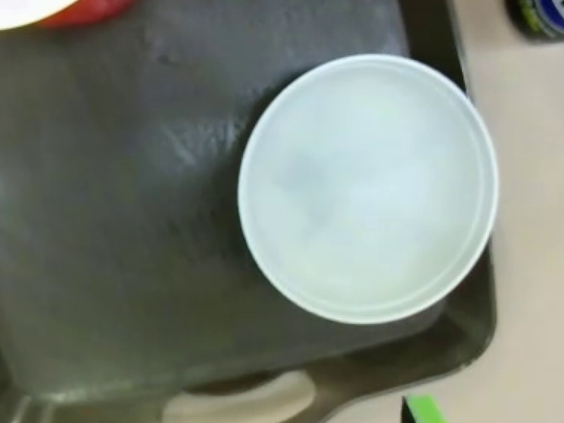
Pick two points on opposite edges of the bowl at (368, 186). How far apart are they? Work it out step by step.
Real size ≈ 11.5 cm
Opposite edges: (368, 54), (368, 324)
Size in pixels = 324 − 54 = 270 px
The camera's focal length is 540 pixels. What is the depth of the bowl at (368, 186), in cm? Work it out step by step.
Distance from the camera = focal length × real size ÷ size in pixels = 540 × 11.5 ÷ 270 = 23.0 cm
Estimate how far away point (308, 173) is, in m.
0.241
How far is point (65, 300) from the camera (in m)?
0.272
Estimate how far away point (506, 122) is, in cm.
26.5
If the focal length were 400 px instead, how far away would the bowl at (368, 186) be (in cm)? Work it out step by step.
Distance from the camera = focal length × real size ÷ size in pixels = 400 × 11.5 ÷ 270 = 17.0 cm
